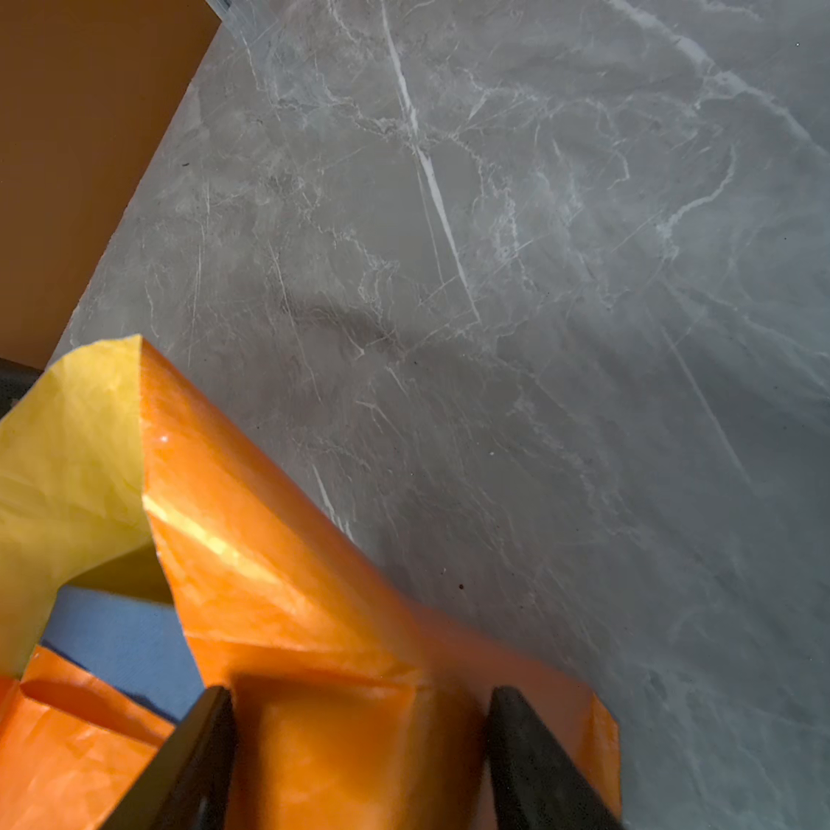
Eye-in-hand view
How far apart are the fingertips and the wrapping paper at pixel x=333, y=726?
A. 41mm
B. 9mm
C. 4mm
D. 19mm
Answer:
D. 19mm
